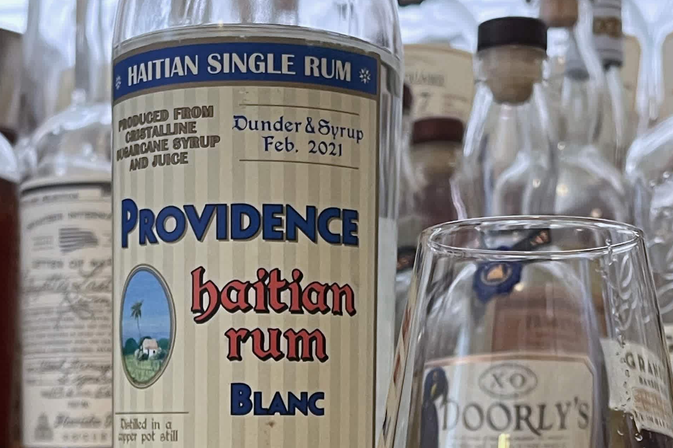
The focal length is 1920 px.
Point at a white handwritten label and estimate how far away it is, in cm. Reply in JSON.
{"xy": [64, 315], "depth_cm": 63.6}
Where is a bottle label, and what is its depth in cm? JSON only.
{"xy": [247, 313], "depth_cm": 44.7}
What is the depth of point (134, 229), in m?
0.458
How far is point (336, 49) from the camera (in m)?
0.456
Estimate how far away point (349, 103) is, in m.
0.458
